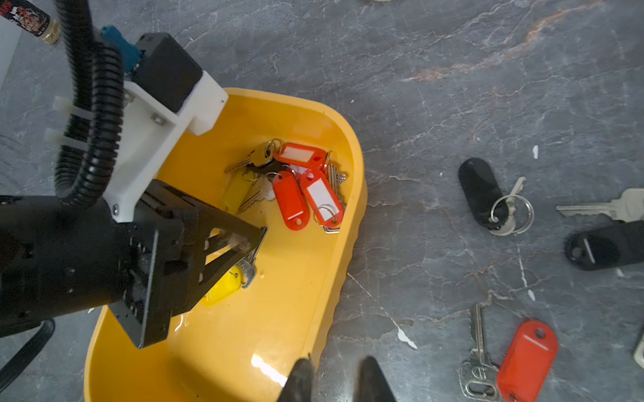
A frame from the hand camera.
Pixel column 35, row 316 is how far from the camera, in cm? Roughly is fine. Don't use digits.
thirteen centimetres
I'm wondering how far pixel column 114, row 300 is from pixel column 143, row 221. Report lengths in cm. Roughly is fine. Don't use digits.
five centimetres
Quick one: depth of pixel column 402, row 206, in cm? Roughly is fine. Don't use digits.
twenty-two centimetres
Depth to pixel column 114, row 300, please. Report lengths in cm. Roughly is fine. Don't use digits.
sixteen centimetres
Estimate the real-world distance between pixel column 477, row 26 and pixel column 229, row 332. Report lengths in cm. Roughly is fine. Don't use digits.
thirty-one centimetres
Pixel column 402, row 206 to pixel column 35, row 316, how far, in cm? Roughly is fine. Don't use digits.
twenty-one centimetres
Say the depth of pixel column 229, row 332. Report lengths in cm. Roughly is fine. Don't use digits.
twenty-five centimetres
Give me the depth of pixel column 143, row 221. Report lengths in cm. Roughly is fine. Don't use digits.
fifteen centimetres
